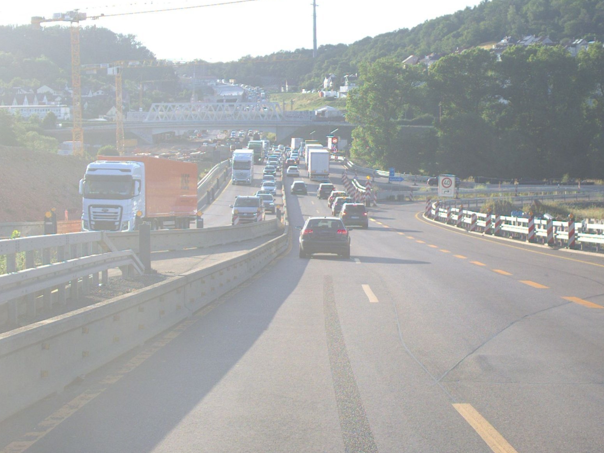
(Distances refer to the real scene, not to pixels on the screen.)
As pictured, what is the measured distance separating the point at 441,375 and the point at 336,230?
3092 cm

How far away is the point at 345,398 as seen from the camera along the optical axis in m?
11.6

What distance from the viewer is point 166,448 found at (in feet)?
29.3

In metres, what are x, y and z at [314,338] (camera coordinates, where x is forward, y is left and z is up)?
(17.04, -0.16, -1.42)

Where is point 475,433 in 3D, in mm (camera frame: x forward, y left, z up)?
(9715, -1267, -1500)

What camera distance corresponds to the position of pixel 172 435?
942 cm

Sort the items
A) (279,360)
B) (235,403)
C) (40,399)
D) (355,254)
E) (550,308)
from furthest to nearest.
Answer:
(355,254), (550,308), (279,360), (235,403), (40,399)

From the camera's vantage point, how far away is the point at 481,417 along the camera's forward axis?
10530 millimetres

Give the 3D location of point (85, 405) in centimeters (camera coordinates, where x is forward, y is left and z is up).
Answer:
(1084, 176, -144)

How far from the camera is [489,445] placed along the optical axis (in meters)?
9.20

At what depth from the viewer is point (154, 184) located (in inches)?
2578

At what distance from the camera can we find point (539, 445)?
923cm

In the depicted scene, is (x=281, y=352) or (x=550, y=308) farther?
(x=550, y=308)

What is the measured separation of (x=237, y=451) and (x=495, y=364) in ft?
18.8

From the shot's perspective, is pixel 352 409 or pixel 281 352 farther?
pixel 281 352

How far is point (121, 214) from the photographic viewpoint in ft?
214

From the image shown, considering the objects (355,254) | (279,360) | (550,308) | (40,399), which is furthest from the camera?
(355,254)

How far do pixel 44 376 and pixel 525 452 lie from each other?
154 inches

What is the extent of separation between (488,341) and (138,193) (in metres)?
49.6

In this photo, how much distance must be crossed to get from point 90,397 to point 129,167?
54.7 metres

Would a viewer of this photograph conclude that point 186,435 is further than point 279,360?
No

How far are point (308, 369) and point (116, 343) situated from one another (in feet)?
6.39

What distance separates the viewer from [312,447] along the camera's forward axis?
9088 mm
